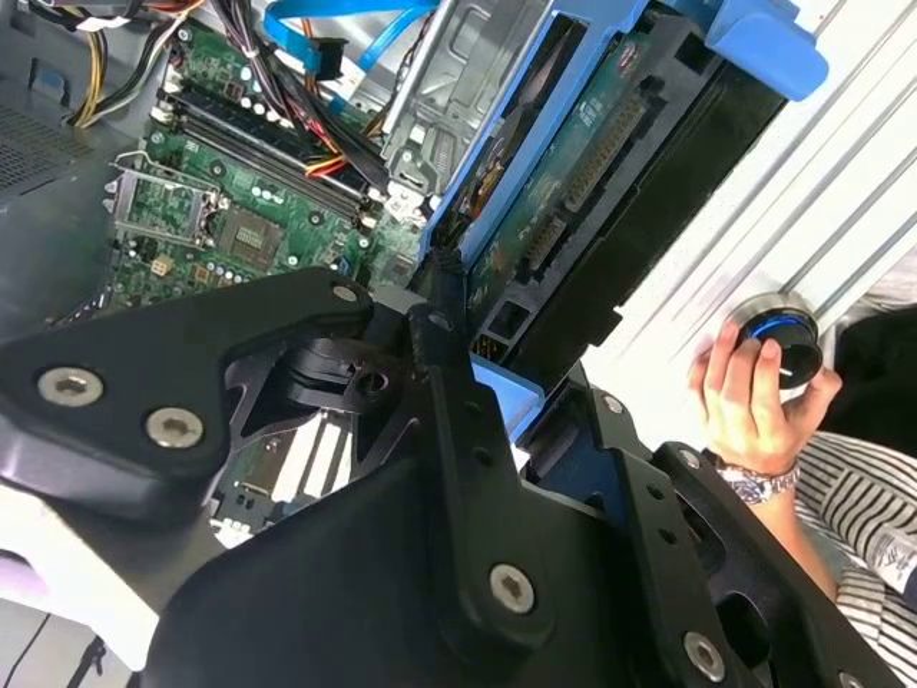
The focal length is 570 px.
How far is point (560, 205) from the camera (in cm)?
11.3
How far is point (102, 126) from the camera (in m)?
0.392
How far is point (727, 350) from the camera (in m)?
0.449
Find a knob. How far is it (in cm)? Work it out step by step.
Location: (781, 318)
Edge pixels: (748, 301), (817, 370)
Apparent size = sqrt((817 - 748)**2 + (370 - 301)**2) = 98 px
True size ~ 7.3 cm
Depth = focal length * true size / apparent size = 570 * 7.3 / 98 = 42.5 cm
